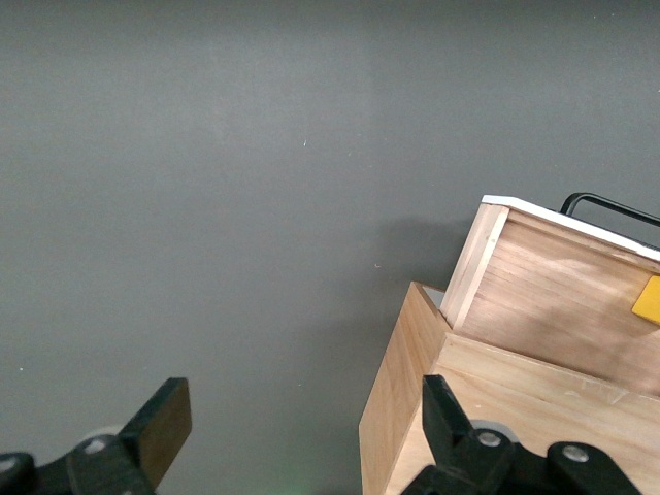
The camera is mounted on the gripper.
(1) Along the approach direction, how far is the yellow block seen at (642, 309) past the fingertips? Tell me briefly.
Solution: Something like 0.272 m.
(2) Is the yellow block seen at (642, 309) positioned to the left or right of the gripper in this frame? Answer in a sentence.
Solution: The answer is right.
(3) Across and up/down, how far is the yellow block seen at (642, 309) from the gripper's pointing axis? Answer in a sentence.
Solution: Shift 0.352 m right and 0.026 m down.
